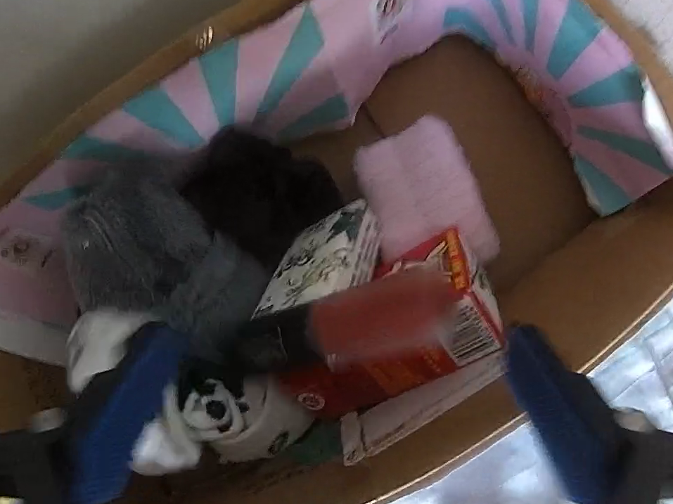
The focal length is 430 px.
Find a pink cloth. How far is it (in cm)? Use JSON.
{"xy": [420, 181], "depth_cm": 19.4}
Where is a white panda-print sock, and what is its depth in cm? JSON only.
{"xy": [223, 413], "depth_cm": 15.0}
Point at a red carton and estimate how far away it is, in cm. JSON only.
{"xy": [449, 294], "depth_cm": 13.9}
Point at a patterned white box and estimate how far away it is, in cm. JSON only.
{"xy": [329, 259], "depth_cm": 17.2}
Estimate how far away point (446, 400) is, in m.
0.14
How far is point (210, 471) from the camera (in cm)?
19.2
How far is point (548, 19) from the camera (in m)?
0.16
